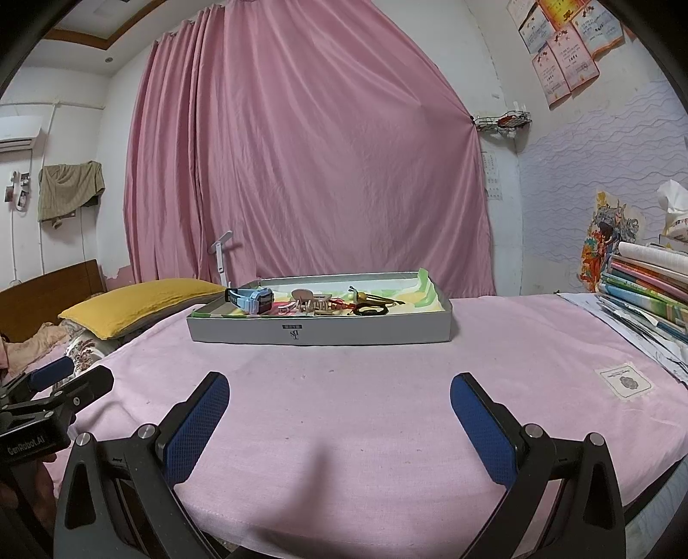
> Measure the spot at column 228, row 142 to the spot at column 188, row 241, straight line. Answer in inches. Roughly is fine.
27 inches
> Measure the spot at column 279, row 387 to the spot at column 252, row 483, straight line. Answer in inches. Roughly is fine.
4 inches
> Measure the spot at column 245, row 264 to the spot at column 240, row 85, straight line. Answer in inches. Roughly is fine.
46 inches
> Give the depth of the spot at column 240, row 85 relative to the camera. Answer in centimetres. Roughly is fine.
113 centimetres
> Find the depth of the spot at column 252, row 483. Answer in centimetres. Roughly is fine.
12 centimetres
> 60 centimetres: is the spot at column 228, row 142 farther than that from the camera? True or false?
true
